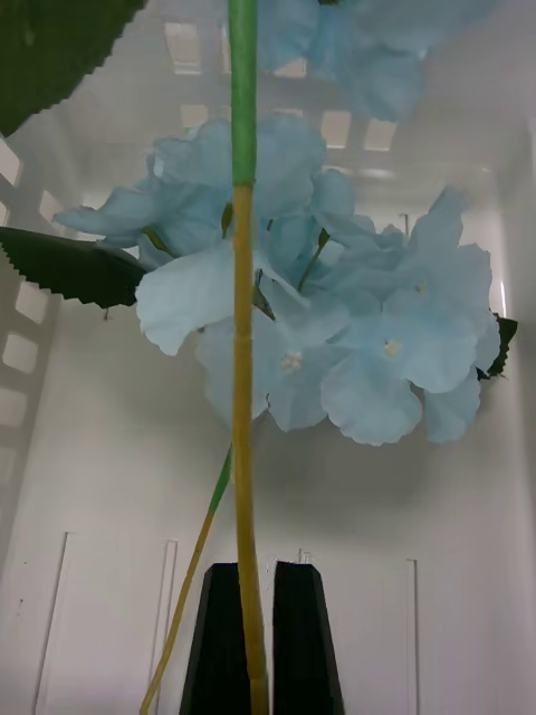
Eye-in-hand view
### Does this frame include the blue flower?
Yep

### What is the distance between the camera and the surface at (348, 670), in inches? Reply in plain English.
Roughly 7.1 inches.

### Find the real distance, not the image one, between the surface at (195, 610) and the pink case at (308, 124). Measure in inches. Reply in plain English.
I don't see a pink case.

